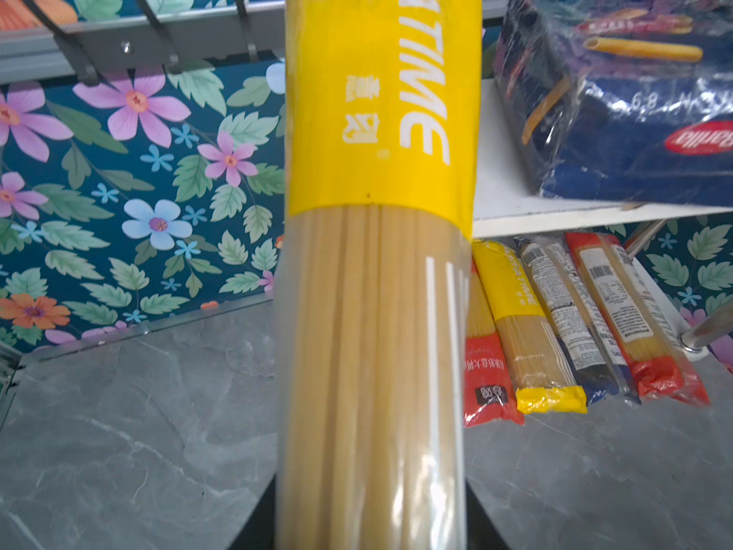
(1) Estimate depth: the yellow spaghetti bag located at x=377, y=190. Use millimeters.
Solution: approximately 71 millimetres
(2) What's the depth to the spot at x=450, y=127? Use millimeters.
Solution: approximately 80 millimetres
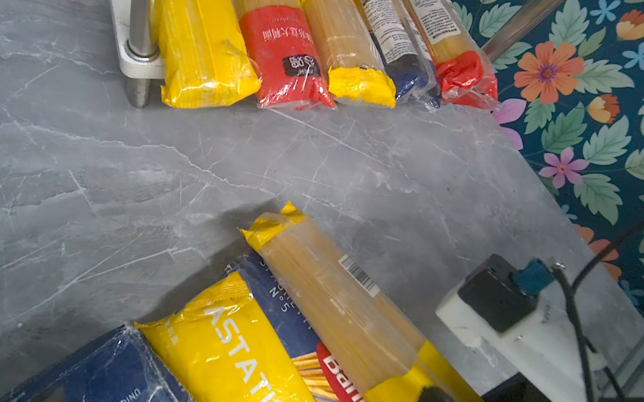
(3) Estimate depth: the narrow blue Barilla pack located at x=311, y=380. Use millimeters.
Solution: approximately 289 millimetres
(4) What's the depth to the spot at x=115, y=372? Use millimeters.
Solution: approximately 193 millimetres
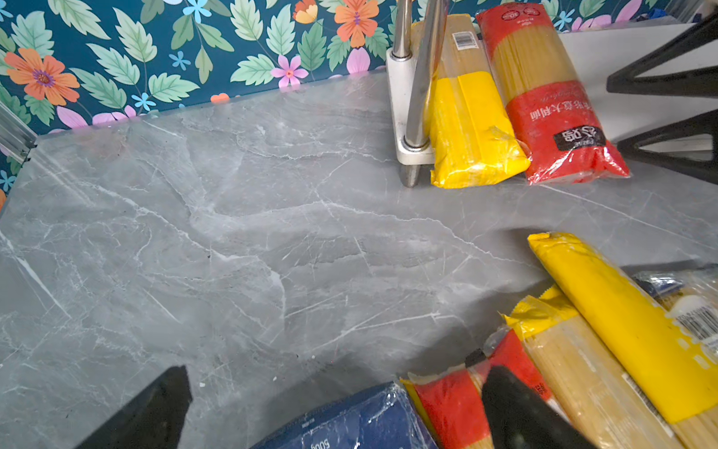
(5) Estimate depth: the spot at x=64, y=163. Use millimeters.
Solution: approximately 434 millimetres
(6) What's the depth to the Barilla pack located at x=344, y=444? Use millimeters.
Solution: approximately 208 millimetres
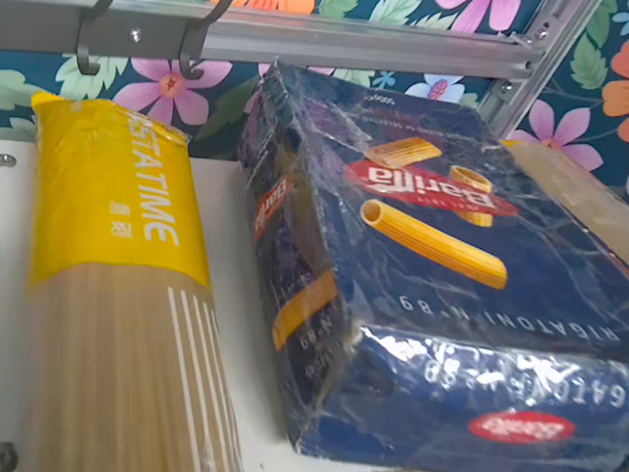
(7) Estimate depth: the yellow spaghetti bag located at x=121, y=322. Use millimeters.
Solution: approximately 189 millimetres
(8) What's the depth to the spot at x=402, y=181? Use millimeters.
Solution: approximately 271 millimetres
